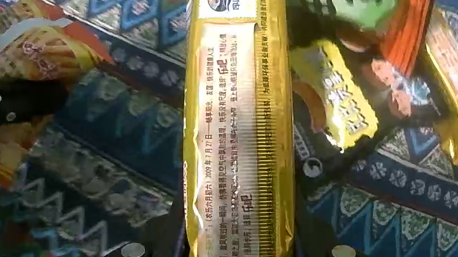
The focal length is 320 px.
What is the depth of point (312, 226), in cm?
9.0
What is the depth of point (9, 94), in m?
0.119
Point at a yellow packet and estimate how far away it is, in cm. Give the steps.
Pixel: (239, 174)
Opposite edges: (184, 199), (293, 199)
Apparent span = 293 - 184 = 109 px
Actual span ~ 3.1 cm
Depth = focal length * actual span / apparent span = 320 * 3.1 / 109 = 9.1 cm
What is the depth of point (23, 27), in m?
0.130
